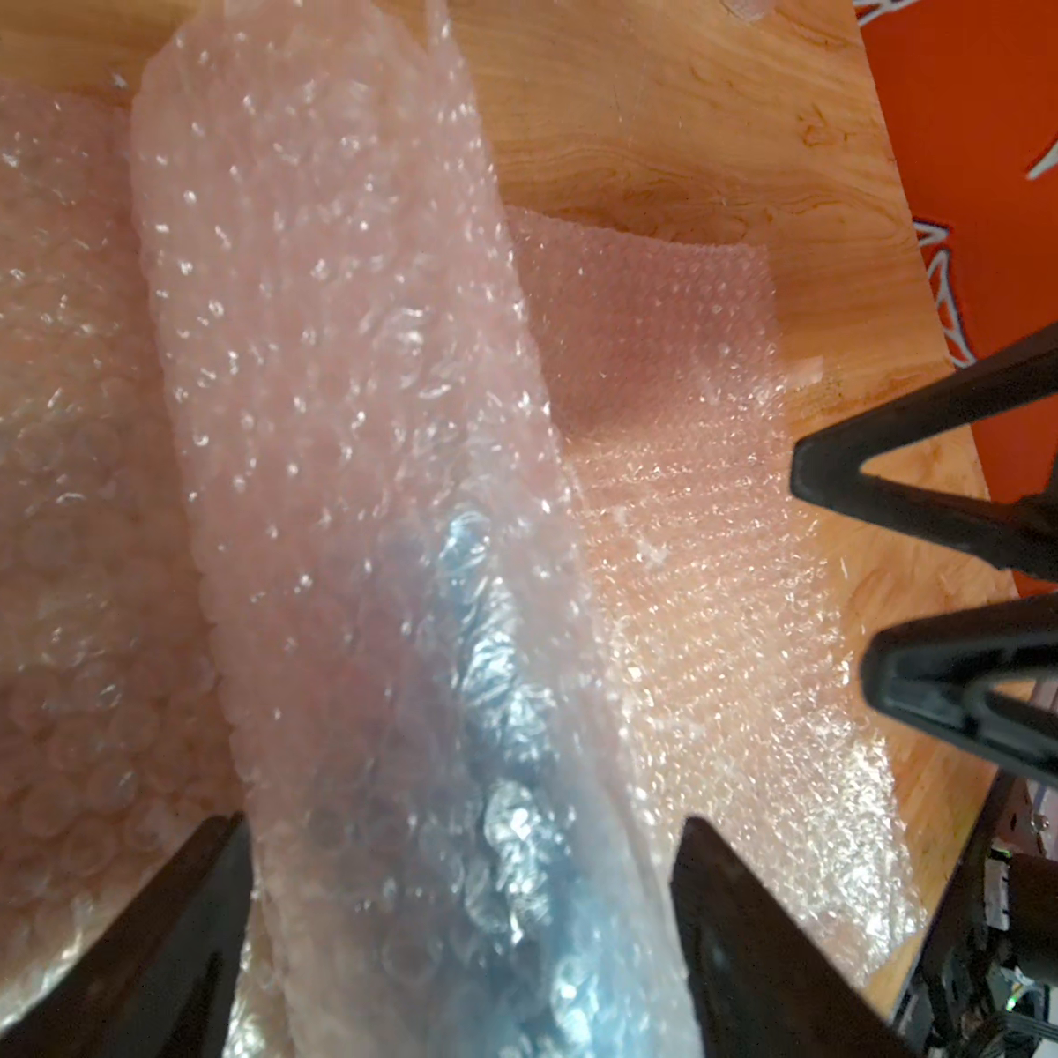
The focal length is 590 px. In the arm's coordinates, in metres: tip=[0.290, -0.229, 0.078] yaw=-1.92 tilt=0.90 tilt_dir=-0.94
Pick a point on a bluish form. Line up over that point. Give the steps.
Bluish form: at (480, 642)
Spot straight below the gripper: (436, 834)
Error right in the image ≈ 0.006 m
Error up in the image ≈ 0.030 m
Image right, in the arm's axes = (cos(yaw), sin(yaw)) = (cos(-1.92), sin(-1.92)) = (-0.342, -0.940)
Image up, in the arm's axes = (-sin(yaw), cos(yaw)) = (0.940, -0.342)
Move = error right × image right + error up × image up = 0.006 × (-0.342, -0.940) + 0.030 × (0.940, -0.342) = (0.026, -0.016) m
New position = tip + move = (0.290, -0.229) + (0.026, -0.016) = (0.316, -0.245) m
Length of the move = √(0.026² + (-0.016)²) = 0.031 m
Lined up to begin with (within 0.02 m)? 0.031 ≥ 0.02, so no
